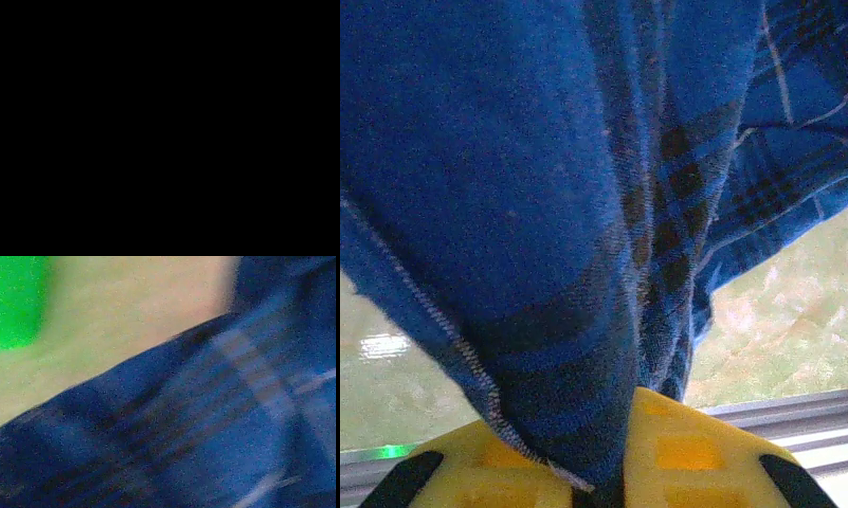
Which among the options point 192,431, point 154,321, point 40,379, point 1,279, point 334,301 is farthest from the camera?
point 40,379

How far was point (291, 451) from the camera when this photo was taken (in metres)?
0.17

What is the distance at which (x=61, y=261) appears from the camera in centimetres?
36.3

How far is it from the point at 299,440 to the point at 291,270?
3.16 inches

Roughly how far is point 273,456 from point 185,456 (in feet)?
0.15

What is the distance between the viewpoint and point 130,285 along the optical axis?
29.1 cm

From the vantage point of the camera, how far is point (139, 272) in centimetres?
28.5

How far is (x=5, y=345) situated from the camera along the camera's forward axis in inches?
14.00

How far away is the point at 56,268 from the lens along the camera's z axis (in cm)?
36.8

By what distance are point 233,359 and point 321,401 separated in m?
0.05

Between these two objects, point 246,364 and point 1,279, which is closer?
point 246,364

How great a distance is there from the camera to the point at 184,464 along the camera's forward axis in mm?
199

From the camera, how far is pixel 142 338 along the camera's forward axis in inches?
11.09

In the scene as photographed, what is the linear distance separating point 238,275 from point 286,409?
7.6 cm

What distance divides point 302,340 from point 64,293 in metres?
0.26

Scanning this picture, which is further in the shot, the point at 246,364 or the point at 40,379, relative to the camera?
the point at 40,379

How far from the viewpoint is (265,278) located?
18.2 centimetres

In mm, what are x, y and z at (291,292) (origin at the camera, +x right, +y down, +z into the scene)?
(57, -42, 170)

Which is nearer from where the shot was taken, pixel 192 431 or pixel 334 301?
pixel 334 301

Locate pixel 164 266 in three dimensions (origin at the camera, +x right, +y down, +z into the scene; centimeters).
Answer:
(-0.2, -8.2, 26.6)

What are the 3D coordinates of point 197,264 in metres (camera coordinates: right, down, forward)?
(0.020, -0.077, 0.244)

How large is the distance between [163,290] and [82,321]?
0.334 feet

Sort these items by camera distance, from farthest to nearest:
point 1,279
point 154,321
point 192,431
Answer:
point 1,279, point 154,321, point 192,431
